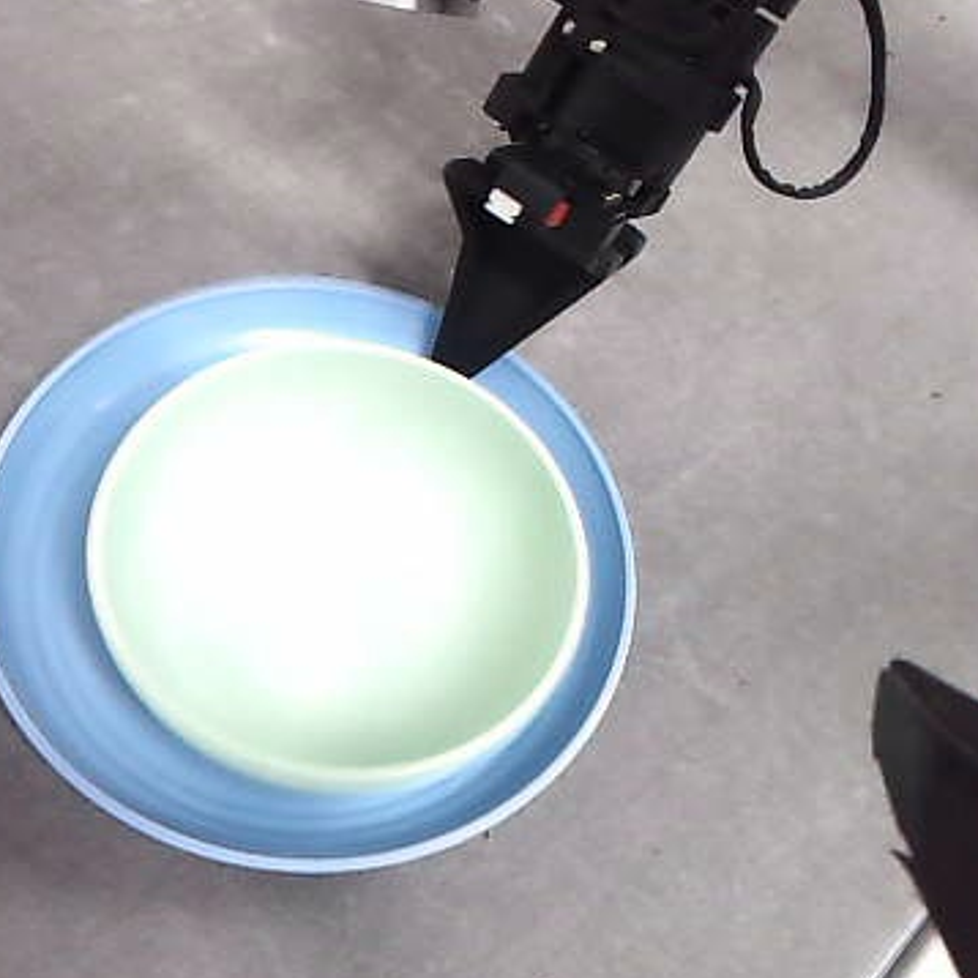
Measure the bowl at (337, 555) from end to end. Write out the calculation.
True span ≈ 13.3 cm
Endpoints: (282, 347), (391, 784)
Apparent span = √((391 − 282)² + (784 − 347)²) = 450 px
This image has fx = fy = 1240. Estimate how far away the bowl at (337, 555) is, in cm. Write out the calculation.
Depth = focal length × true span / apparent span = 1240 × 13.3 / 450 = 36.6 cm
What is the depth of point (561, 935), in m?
0.349
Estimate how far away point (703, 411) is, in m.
0.465
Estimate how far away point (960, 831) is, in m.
0.103
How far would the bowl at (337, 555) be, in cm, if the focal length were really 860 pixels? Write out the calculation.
Depth = focal length × true span / apparent span = 860 × 13.3 / 450 = 25.4 cm
